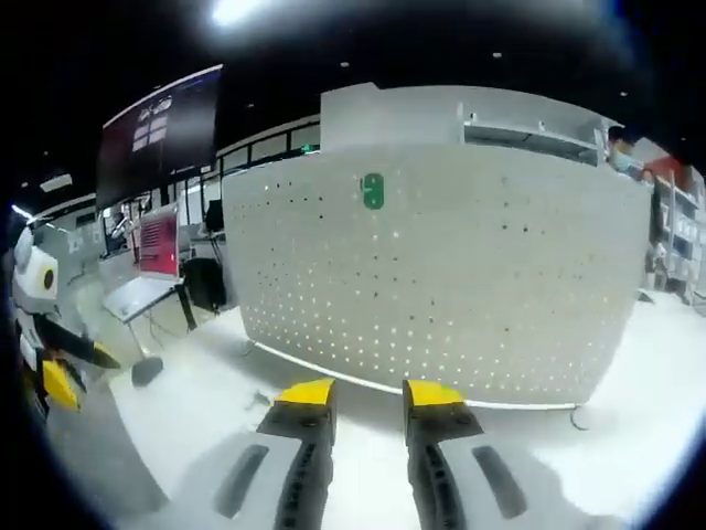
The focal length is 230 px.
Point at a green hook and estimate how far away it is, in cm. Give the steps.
Pixel: (373, 190)
Opposite edges: (371, 172), (373, 209)
Apparent span = sqrt((373 - 371)**2 + (209 - 172)**2) = 37 px
True span ~ 4.5 cm
Depth = focal length * true span / apparent span = 230 * 4.5 / 37 = 28.0 cm
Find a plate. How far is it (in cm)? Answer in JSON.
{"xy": [496, 276], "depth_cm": 24.2}
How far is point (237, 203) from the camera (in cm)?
36.6
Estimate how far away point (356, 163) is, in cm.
26.5
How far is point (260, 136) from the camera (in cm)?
373.7
